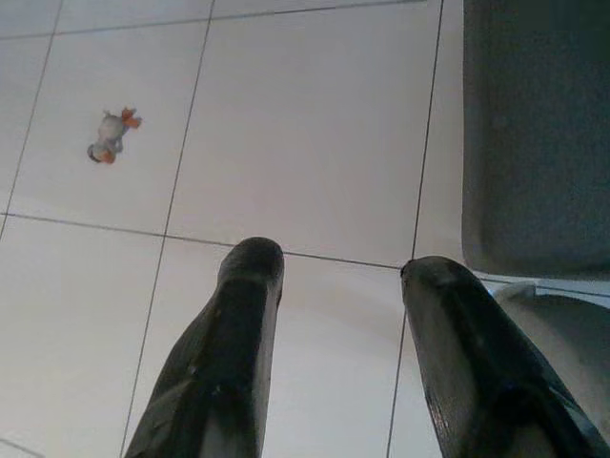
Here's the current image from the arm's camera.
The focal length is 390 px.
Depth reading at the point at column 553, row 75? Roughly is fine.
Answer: 38cm
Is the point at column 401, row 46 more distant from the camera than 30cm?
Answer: yes
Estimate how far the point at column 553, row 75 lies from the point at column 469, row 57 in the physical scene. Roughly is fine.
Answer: 11cm
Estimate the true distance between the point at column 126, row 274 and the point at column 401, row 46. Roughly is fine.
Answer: 80cm
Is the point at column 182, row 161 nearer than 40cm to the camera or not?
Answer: no
